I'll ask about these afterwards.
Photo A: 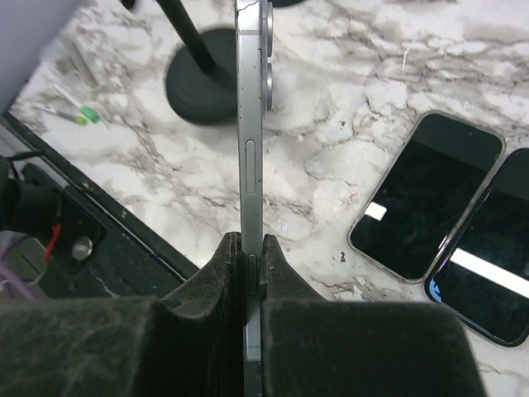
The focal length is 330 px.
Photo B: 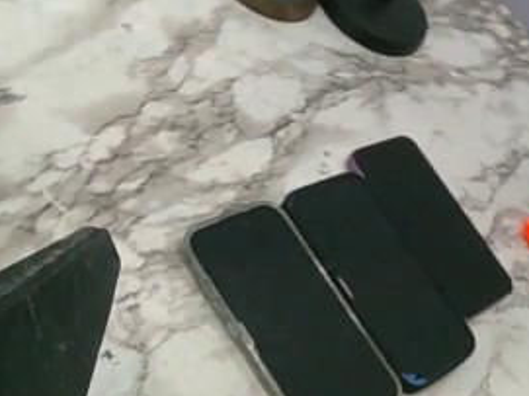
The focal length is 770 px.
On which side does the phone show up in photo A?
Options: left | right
right
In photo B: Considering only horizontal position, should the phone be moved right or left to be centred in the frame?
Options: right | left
left
